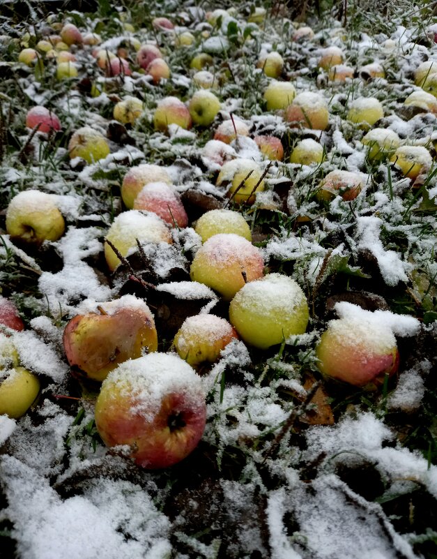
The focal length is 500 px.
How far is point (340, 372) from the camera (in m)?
0.383
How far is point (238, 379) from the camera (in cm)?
38.7
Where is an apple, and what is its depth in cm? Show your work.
Pixel: (152, 410)
Opposite edges: (136, 359), (170, 465)
Size in the image = √((170 - 136)² + (465 - 359)²) = 111 px
Physical size ≈ 7.2 cm
Distance from the camera = focal length · physical size / size in the image = 500 · 7.2 / 111 = 32.4 cm
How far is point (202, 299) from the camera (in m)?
0.418
